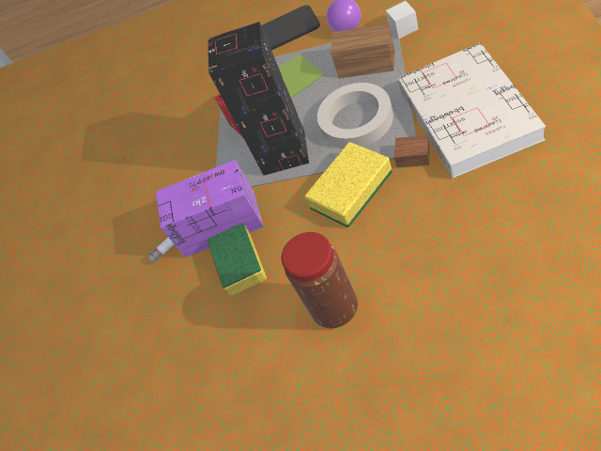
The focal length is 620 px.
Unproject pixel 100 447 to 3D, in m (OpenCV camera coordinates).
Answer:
(-0.245, 0.273, 0.757)

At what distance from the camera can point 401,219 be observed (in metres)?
0.818

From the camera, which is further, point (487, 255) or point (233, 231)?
point (233, 231)

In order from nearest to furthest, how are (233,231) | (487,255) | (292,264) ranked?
(292,264) < (487,255) < (233,231)

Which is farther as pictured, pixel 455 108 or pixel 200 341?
pixel 455 108

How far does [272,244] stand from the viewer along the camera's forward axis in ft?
2.803

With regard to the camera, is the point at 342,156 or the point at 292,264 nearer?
the point at 292,264

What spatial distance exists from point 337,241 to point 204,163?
0.281 metres

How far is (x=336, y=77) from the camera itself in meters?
1.001

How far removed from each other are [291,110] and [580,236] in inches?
16.09

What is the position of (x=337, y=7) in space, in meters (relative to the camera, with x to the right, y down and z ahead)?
(0.060, -0.355, 1.011)

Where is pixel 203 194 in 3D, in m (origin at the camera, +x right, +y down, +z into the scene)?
(-0.131, -0.041, 0.834)

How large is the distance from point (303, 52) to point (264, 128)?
0.273 meters

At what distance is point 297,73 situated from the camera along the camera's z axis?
3.381ft

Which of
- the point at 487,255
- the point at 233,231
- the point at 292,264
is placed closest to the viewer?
the point at 292,264

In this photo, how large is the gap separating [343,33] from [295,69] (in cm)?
10.8

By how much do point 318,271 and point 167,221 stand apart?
0.268 m

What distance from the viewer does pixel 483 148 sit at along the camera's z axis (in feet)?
2.647

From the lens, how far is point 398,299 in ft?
2.477

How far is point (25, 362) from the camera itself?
0.863 meters

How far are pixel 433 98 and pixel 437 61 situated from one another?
74 mm

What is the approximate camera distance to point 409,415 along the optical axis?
67.4 centimetres

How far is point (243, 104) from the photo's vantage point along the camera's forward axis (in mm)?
810
